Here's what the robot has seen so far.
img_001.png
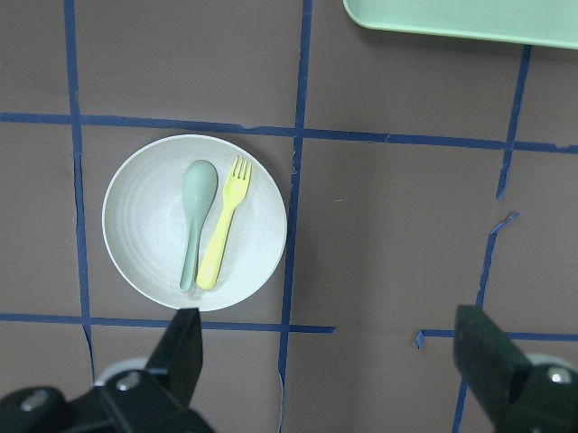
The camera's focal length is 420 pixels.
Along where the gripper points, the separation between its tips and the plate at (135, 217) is 31.1 centimetres.
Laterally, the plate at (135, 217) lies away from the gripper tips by 19.9 centimetres left.
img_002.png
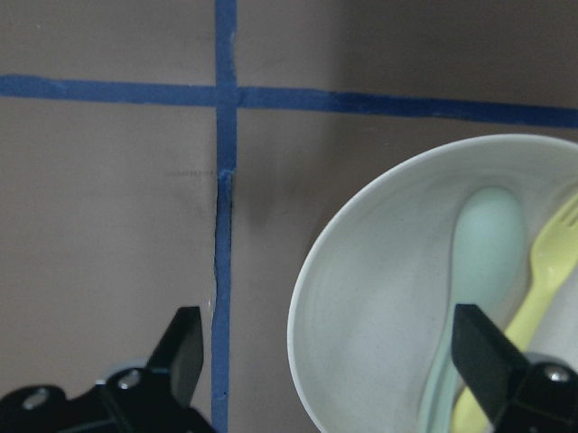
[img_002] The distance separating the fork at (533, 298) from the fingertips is 13.0 centimetres.
